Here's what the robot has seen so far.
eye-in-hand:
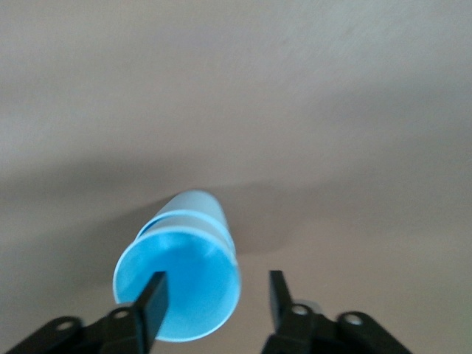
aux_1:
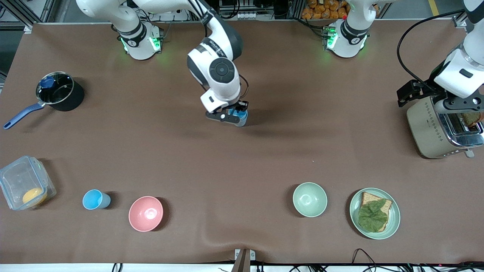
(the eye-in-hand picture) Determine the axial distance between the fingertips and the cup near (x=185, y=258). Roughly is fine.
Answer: The cup near (x=185, y=258): 0.07 m.
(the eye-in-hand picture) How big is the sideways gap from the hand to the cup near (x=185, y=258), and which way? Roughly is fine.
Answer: 0.03 m to the left, approximately.
